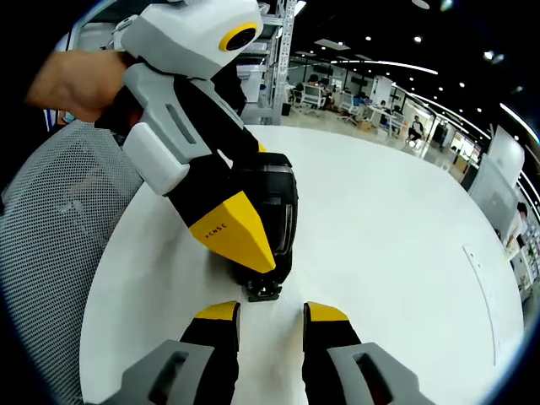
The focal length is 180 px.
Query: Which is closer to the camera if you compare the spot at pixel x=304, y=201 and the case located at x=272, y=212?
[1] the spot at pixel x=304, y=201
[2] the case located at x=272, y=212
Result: 2
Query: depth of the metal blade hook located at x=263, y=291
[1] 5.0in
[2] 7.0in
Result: 1
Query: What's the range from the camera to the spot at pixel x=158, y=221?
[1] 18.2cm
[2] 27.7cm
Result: 1
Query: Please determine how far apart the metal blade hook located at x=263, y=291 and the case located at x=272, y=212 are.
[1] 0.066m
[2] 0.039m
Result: 1
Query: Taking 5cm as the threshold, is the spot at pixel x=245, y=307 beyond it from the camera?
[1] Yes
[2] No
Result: 1
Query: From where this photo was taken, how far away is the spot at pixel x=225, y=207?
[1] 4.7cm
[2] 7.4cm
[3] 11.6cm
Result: 2
